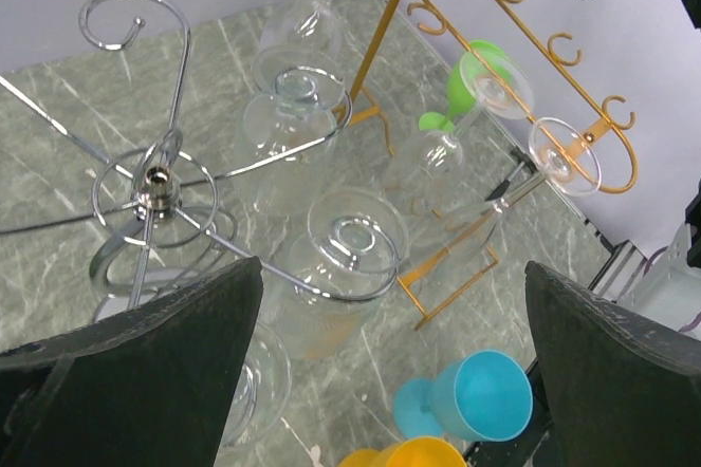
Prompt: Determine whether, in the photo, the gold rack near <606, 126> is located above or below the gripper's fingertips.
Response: Above

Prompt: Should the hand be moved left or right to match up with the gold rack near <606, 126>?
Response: Right

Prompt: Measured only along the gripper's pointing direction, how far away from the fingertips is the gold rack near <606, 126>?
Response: 23.8 cm

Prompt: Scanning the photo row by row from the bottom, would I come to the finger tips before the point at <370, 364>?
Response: No

